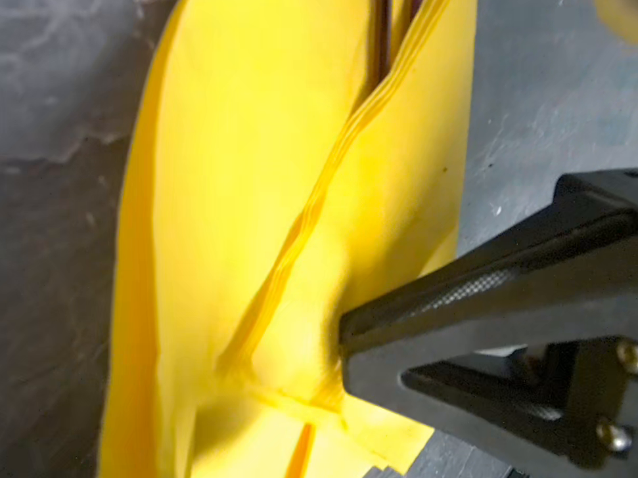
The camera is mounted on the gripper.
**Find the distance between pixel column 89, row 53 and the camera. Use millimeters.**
64 mm.

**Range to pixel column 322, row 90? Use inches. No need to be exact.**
4 in.

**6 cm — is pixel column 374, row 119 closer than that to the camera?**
No.

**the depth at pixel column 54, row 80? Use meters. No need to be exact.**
0.06 m.

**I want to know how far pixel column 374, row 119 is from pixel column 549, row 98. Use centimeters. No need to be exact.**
17 cm.

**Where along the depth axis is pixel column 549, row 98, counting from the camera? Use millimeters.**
247 mm.

